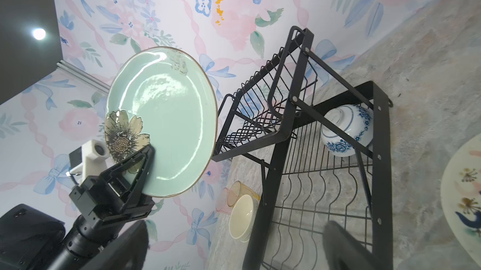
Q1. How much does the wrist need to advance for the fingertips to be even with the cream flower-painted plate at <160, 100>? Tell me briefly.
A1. Looks like 20.1 cm.

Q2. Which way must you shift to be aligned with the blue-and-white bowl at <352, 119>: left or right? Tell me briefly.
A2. The blue-and-white bowl? right.

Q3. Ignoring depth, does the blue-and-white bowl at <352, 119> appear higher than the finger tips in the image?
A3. Yes.

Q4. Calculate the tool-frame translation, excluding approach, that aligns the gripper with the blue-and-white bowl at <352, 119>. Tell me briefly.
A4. Move 24.0 cm right and 6.8 cm down.

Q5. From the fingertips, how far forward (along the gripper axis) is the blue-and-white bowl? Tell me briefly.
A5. Around 27.2 cm forward.

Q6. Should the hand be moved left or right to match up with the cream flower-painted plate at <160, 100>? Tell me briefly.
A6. The cream flower-painted plate at <160, 100>? left.

